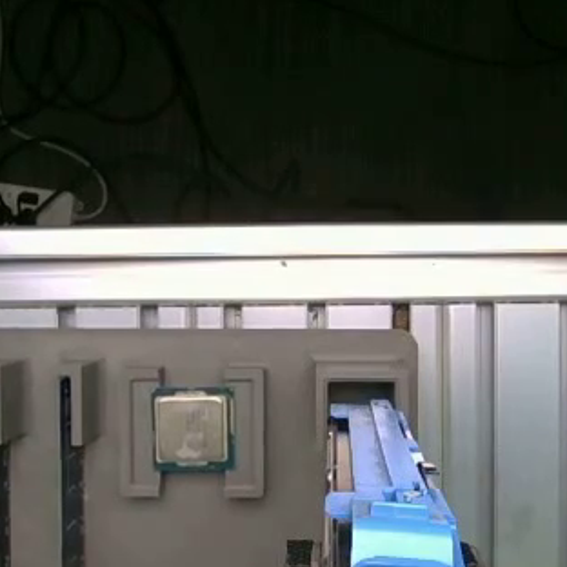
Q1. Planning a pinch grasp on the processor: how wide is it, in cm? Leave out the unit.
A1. 3.6

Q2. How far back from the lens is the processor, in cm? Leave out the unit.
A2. 32.2

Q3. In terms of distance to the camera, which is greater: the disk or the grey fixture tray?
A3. grey fixture tray

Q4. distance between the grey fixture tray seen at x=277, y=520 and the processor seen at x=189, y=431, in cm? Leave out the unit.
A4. 5.9

